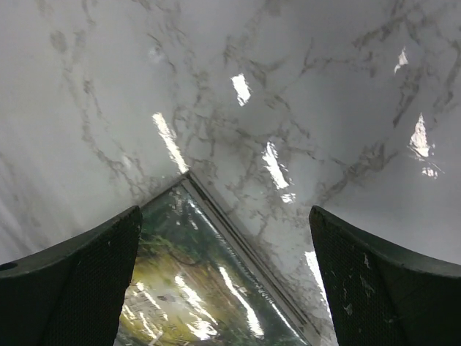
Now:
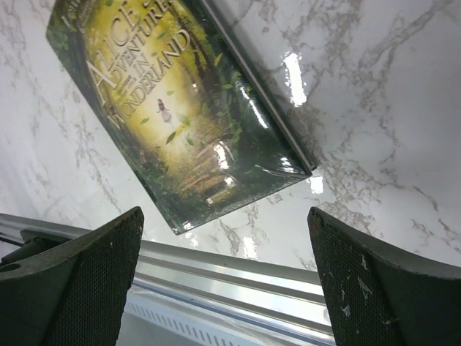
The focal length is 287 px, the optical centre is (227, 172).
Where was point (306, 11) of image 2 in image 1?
[244, 172]
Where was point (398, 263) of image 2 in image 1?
on the gripper
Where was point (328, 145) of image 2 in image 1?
[285, 269]
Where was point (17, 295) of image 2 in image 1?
on the gripper
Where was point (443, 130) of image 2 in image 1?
hidden
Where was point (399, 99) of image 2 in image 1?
hidden
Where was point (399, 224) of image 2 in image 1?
hidden
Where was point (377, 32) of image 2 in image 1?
[306, 191]
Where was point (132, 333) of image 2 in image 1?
out of view
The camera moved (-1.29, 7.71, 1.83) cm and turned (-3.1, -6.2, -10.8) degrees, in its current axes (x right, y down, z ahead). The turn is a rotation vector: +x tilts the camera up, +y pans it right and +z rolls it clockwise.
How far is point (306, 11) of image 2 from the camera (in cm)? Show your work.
Match in image 1: (244, 172)
Lens distortion: small
Without the rotation = (244, 172) rotated by (3.1, 6.2, 10.8) degrees = (277, 163)
Disparity in y = 163 − 11 = 152 px
Pixels from centre = 163 − 172 = -9 px
Depth = (focal length × move down − pixels from centre × move ahead) / disparity = (287 × 7.71 − (-9) × 1.83) / 152 = (2212.77 − (-16.47)) / 152 = 2229.24 / 152 = 14.7 cm
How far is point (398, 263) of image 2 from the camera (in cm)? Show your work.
Match in image 1: it moves with the camera, so can't triangulate
Depth ≈ 7.7 cm
